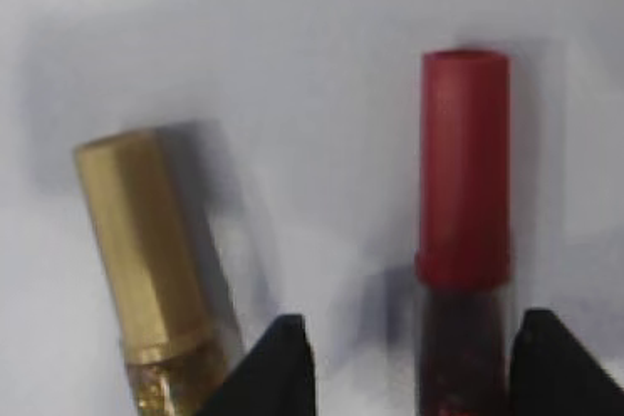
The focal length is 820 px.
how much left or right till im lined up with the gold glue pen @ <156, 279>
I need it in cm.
Should be 4 centimetres left.
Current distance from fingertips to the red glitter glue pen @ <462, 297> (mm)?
14 millimetres from the fingertips.
